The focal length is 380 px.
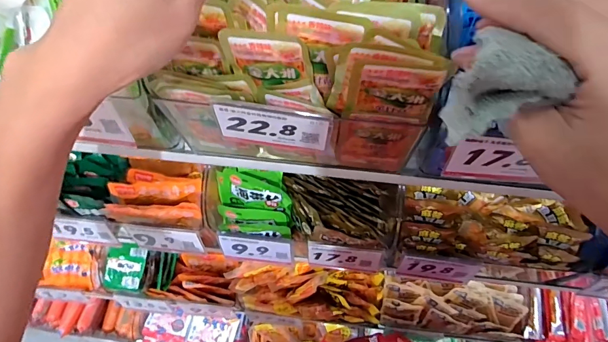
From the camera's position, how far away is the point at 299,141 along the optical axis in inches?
13.77

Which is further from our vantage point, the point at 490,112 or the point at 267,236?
the point at 267,236

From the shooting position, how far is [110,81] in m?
0.222

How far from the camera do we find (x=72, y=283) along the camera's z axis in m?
0.715

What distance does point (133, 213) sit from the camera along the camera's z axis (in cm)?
47.8

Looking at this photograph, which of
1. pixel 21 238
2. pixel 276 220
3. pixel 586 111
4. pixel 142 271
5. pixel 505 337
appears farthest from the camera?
pixel 142 271

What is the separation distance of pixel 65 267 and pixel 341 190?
0.532 metres

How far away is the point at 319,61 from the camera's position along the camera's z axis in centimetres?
29.8

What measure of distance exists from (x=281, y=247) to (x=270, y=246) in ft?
0.046

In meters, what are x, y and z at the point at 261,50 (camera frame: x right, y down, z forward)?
(-0.031, -0.089, 0.287)

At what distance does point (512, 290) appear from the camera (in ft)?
2.067

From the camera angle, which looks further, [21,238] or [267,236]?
[267,236]

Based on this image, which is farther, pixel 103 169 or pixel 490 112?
pixel 103 169

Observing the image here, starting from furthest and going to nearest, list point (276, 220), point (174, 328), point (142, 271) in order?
1. point (174, 328)
2. point (142, 271)
3. point (276, 220)

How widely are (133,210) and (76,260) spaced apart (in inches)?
13.04

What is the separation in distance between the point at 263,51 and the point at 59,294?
673 mm

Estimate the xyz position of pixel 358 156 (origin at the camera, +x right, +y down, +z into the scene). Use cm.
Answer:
(5.5, -1.4, 37.5)

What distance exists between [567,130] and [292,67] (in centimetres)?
19.2

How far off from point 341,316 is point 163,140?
0.399 m

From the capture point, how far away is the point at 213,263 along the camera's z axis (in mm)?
658

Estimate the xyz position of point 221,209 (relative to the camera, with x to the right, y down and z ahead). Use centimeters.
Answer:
(-10.9, 5.2, 51.8)

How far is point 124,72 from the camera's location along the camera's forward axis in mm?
223

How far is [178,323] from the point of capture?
84.9cm
